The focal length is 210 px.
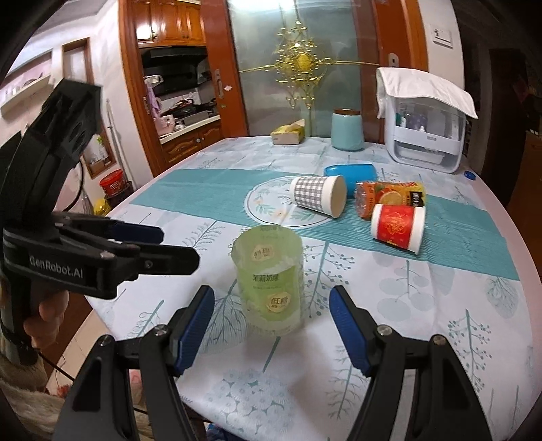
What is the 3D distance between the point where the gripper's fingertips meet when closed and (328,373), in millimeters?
119

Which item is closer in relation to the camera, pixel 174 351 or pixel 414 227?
pixel 174 351

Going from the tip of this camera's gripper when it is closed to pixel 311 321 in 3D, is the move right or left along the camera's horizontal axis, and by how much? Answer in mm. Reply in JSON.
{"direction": "right", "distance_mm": 43}

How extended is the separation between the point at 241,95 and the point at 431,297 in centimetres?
97.8

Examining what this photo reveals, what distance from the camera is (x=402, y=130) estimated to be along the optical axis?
0.44 m

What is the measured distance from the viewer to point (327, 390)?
150 mm

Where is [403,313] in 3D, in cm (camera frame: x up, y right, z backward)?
(-9.4, 15.6, -19.6)

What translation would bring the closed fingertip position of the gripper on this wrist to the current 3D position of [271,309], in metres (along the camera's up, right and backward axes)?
(-0.025, -0.002, -0.032)

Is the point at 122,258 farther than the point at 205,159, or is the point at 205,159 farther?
the point at 205,159

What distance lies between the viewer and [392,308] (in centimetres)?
20.5

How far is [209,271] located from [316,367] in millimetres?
194

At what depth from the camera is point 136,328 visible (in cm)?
21.7

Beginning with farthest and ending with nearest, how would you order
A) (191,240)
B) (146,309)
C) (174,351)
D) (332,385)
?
(191,240) > (146,309) > (332,385) > (174,351)

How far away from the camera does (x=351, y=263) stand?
0.885 ft

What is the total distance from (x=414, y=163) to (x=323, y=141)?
1.137ft

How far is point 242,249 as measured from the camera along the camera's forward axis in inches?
6.43

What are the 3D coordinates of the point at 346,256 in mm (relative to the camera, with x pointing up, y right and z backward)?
(-32, 106, -280)

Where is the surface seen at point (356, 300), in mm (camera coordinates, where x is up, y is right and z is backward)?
(-79, 101, -224)

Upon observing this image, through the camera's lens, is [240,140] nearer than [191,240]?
No

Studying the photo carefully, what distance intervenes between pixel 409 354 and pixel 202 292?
109mm

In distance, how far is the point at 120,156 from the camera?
130.1cm

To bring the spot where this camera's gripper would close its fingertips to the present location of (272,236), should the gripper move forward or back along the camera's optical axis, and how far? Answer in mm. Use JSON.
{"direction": "forward", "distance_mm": 41}

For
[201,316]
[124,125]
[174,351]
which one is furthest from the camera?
[124,125]

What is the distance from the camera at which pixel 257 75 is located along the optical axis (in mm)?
705

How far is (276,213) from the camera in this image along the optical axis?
377mm

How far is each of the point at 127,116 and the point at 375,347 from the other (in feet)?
5.78

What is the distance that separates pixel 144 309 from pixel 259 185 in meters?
0.35
